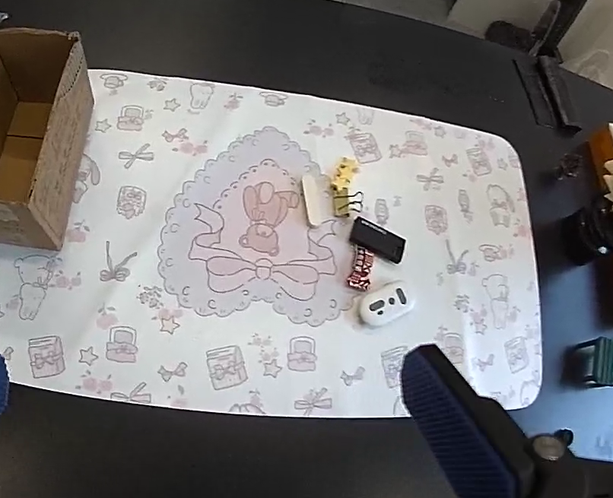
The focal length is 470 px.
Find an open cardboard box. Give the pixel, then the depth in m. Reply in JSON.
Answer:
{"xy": [13, 147], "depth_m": 0.462}

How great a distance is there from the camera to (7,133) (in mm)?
460

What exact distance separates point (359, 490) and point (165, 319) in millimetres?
284

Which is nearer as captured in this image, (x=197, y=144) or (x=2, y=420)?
(x=2, y=420)

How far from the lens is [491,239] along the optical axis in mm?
610

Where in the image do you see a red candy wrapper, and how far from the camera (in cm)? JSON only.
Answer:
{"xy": [360, 270], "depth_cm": 52.9}

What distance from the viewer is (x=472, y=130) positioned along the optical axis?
66.4cm

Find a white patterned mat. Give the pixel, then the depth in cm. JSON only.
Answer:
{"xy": [233, 356], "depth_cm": 47.2}

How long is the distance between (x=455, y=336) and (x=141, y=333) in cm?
36.7

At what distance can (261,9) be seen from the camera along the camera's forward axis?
2.077ft

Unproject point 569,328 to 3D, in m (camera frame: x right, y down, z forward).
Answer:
(0.395, 0.122, 0.609)

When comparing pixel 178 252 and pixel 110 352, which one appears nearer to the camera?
pixel 110 352

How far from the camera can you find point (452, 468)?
0.094 m

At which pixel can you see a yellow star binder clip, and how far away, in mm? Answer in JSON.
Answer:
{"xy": [342, 191], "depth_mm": 555}

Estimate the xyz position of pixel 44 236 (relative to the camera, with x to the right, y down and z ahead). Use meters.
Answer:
(-0.253, -0.009, 0.404)

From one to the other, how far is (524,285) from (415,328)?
19.3cm

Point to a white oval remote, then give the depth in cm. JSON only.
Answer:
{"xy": [383, 304], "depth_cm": 52.0}

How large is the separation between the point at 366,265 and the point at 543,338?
29.6 cm

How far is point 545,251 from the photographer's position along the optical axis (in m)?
0.636

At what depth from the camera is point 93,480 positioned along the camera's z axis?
393 millimetres

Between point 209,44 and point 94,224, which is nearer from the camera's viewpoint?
point 94,224

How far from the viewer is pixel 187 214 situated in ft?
1.653
